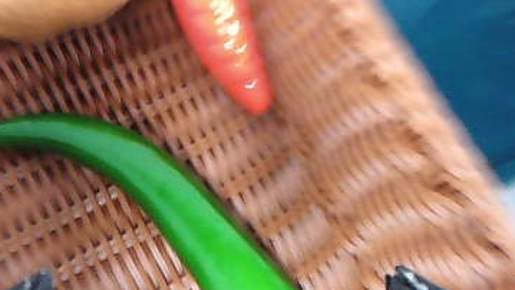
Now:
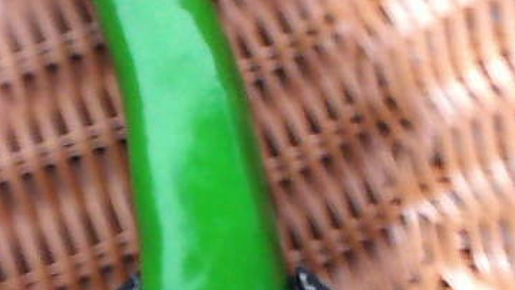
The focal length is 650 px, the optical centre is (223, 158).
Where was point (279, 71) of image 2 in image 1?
[259, 179]
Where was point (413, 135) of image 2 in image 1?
[335, 207]
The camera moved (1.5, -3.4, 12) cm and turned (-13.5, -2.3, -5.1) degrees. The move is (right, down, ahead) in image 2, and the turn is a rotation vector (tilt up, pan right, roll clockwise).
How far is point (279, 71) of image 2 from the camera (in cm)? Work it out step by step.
In image 1: (259, 179)
Lens distortion: small
With the camera's turn undone = (259, 179) rotated by (13.5, 2.3, 5.1) degrees = (291, 28)
Shift in y = 28 - 71 = -43 px
Pixels from centre = 28 - 158 = -130 px
Depth = (focal length · move down - pixels from centre · move ahead) / shift = (650 · (-3.4) - (-130) · 12) / (-43) = (-2210 - (-1560)) / (-43) = -650 / (-43) = 15.1 cm
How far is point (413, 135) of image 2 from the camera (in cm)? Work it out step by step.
In image 1: (335, 207)
Lens distortion: small
With the camera's turn undone = (335, 207) rotated by (13.5, 2.3, 5.1) degrees = (365, 64)
Shift in y = 64 - 135 = -71 px
Pixels from centre = 64 - 158 = -94 px
Depth = (focal length · move down - pixels from centre · move ahead) / shift = (650 · (-3.4) - (-94) · 12) / (-71) = (-2210 - (-1128)) / (-71) = -1082 / (-71) = 15.2 cm
